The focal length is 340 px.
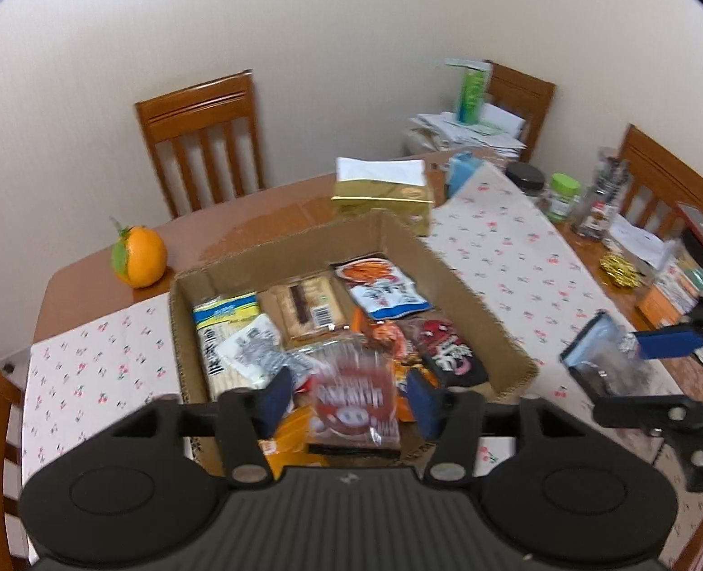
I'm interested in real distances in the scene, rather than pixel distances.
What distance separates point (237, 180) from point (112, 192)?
46.8 centimetres

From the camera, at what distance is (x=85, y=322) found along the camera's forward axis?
0.35 metres

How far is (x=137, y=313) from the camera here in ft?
1.20

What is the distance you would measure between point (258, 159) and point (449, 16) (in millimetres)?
975

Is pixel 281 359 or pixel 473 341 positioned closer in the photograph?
pixel 281 359

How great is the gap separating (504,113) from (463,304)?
1.23m

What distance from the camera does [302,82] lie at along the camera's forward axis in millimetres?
1011

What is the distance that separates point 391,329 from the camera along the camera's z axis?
305 mm

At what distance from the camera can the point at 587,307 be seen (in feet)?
1.18

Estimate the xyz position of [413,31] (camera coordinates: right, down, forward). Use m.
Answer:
(0.239, -0.978, 1.010)

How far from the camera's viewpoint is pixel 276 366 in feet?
0.87

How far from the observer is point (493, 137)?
1050mm

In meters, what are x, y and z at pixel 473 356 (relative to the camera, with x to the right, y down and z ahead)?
(0.111, 0.064, 0.288)

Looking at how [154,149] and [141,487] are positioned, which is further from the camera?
[154,149]

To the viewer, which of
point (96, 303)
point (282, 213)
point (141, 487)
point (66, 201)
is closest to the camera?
point (141, 487)

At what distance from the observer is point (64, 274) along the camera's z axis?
1.398 feet

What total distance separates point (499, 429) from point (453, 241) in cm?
38.8

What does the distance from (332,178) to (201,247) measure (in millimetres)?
258

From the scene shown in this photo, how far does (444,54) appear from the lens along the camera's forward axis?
3.665 ft

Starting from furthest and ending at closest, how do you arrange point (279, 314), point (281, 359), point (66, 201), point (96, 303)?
point (66, 201), point (96, 303), point (279, 314), point (281, 359)

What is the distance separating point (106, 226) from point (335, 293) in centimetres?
112.2

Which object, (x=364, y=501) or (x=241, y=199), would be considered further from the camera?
(x=241, y=199)

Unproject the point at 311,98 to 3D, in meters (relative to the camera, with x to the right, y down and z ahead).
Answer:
(-0.141, -0.668, 1.067)
